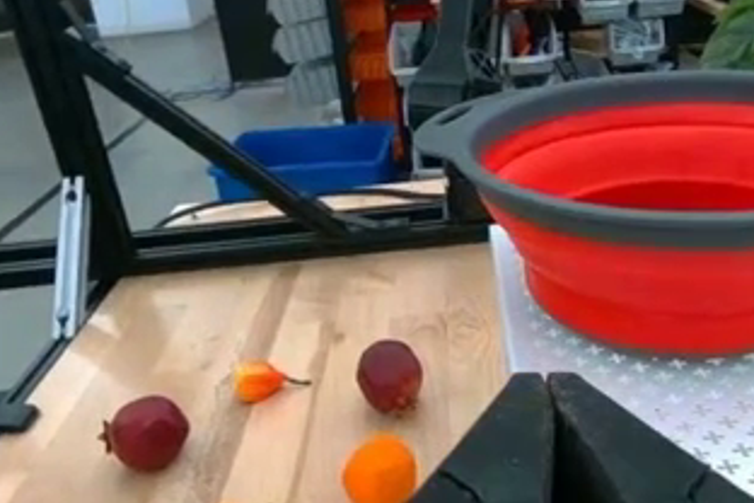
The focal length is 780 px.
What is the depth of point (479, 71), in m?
0.702
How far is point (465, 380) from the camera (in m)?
0.566
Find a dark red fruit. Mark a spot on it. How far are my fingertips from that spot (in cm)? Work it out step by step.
Where the fingertips would meet: pixel (541, 404), depth ≈ 10.9 cm
Dark red fruit: pixel (148, 426), depth ≈ 49.5 cm
Forward = object depth - fingertip depth = 49.5 - 10.9 = 38.6 cm
Right of the fingertips ≈ -21.2 cm
Down from the fingertips ≈ 8.0 cm
Total distance = √(forward² + right² + down²) = √(38.6² + (-21.2)² + 8.0²) = 44.8 cm
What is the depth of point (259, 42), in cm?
473.2
